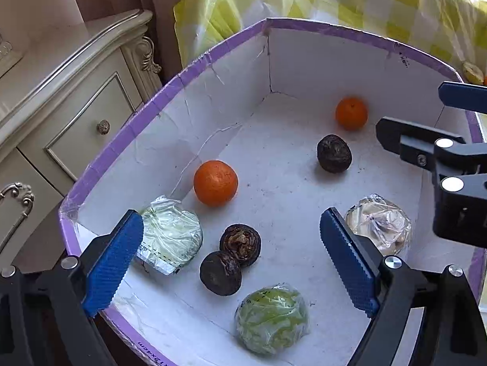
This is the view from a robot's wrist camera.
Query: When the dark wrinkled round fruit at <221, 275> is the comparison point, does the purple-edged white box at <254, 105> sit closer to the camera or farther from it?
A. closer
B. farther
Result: B.
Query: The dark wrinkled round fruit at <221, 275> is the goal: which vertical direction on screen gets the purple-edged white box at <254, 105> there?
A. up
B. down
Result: B.
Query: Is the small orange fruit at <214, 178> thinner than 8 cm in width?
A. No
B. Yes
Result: B.
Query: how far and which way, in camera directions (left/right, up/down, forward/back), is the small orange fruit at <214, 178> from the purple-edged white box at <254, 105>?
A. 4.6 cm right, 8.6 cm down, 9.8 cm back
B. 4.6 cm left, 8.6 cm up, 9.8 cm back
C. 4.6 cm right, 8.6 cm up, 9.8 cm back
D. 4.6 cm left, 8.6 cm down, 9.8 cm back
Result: D.
